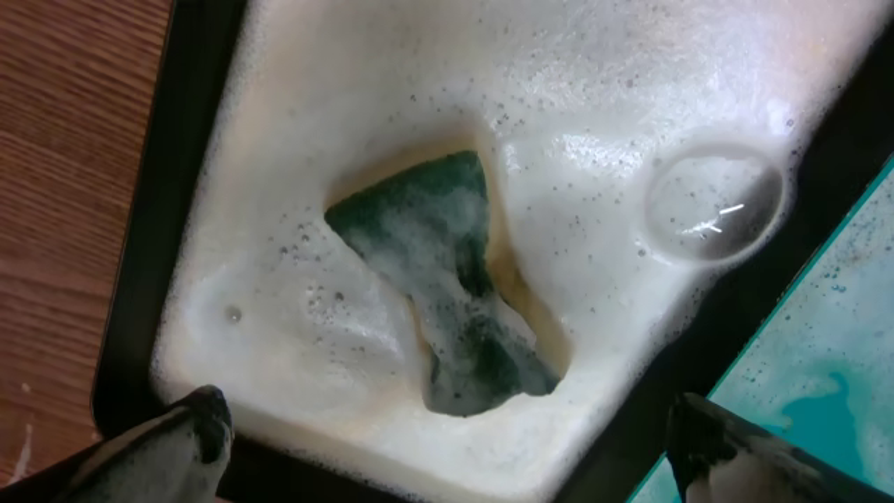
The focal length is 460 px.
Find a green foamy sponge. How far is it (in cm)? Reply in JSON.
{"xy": [447, 292], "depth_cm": 14.9}
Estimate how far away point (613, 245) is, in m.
0.16
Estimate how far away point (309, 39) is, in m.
0.14
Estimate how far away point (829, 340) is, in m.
0.17
